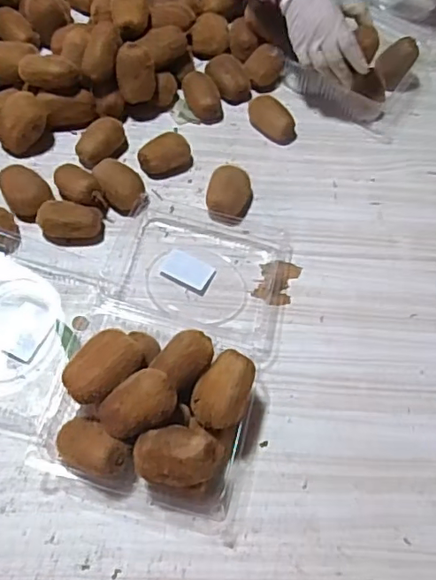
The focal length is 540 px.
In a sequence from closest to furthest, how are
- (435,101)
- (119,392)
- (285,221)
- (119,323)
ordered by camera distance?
(119,392) → (119,323) → (285,221) → (435,101)

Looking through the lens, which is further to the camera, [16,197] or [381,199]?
[381,199]

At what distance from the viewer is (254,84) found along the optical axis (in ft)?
2.565

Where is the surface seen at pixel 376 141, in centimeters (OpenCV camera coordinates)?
(22.5, -21.1, 76.8)

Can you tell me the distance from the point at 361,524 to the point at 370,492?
0.034m

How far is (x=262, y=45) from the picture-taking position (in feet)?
2.598

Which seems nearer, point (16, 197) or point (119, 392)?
point (119, 392)

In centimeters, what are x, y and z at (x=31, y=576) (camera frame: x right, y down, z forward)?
(-17.5, 26.9, 51.5)

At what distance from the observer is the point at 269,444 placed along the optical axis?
1.906 ft

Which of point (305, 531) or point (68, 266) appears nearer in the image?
point (305, 531)

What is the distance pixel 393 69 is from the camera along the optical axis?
774 millimetres

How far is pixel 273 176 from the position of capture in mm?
732

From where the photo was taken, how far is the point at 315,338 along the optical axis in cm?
64.0

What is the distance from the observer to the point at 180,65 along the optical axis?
764mm

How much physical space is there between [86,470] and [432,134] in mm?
649

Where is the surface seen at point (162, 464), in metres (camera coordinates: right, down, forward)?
(-0.050, 0.158, 0.494)

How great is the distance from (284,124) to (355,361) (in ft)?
1.115

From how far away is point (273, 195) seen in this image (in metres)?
0.721

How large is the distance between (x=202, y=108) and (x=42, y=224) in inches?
10.96

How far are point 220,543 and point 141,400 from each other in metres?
0.170

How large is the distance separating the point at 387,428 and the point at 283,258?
231 millimetres

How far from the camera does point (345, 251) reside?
2.271 ft

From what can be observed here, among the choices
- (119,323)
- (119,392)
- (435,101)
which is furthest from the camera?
(435,101)
